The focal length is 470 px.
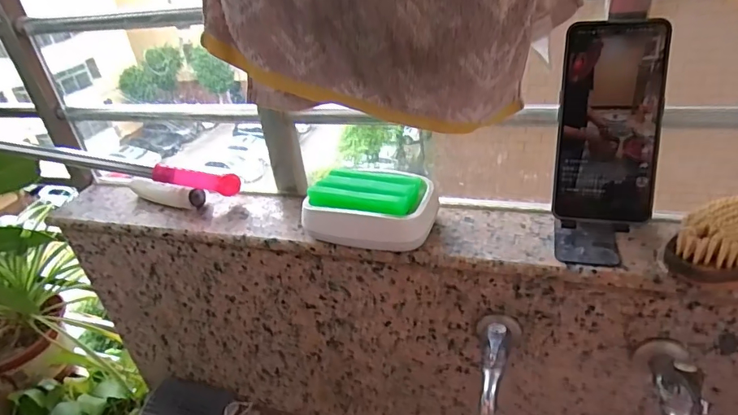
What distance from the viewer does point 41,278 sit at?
0.835 metres

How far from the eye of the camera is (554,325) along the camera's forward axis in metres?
0.473

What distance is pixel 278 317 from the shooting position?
0.596 meters

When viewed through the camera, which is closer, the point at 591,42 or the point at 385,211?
the point at 591,42

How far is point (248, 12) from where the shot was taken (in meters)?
0.393

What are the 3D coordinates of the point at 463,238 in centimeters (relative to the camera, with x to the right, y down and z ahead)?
(9.6, 3.2, 48.1)

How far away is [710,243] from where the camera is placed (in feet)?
1.221

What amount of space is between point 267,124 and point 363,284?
211 mm

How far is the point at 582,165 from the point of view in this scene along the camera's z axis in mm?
403

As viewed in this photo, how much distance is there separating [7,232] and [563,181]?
33.50 inches

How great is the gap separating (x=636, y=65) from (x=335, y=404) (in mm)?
551

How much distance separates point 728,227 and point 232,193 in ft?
1.636

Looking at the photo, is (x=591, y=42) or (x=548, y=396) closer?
(x=591, y=42)

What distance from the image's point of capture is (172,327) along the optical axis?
68.1cm

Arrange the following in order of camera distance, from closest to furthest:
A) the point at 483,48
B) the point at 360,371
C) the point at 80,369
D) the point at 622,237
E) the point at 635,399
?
1. the point at 483,48
2. the point at 622,237
3. the point at 635,399
4. the point at 360,371
5. the point at 80,369

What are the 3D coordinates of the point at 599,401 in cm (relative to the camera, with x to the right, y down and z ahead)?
(24.9, 21.0, 51.4)

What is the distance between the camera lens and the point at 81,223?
1.967ft

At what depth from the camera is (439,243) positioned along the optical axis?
477 mm

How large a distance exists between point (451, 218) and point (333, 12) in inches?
9.46

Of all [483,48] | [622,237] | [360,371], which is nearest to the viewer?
[483,48]

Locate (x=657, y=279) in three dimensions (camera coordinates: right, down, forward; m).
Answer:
(0.247, 0.062, 0.408)

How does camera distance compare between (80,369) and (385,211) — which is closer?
(385,211)

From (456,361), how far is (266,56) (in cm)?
38.6
